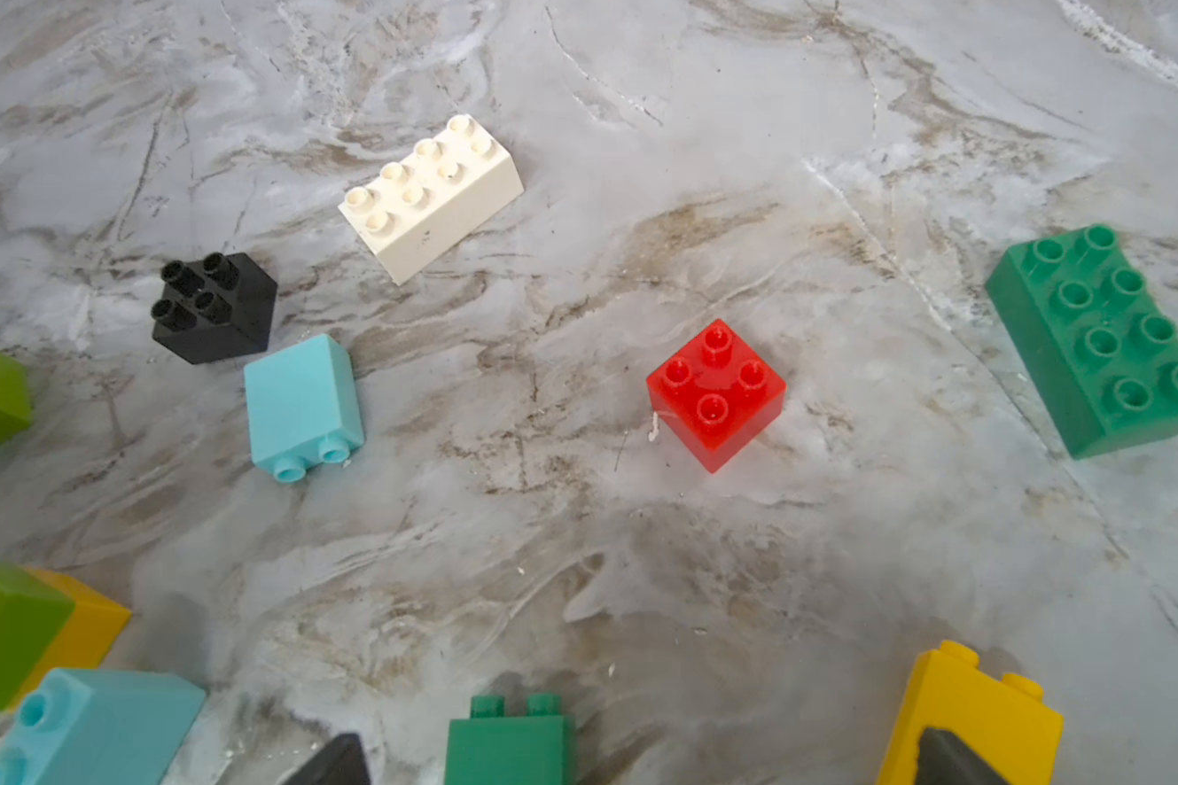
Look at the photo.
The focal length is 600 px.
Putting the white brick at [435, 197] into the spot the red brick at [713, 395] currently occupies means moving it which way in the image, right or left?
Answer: right
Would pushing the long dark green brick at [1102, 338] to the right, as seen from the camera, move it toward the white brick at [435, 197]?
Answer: no
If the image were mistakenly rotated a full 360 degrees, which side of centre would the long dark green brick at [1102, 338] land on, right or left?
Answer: right
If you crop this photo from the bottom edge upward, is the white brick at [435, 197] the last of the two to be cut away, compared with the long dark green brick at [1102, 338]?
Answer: yes
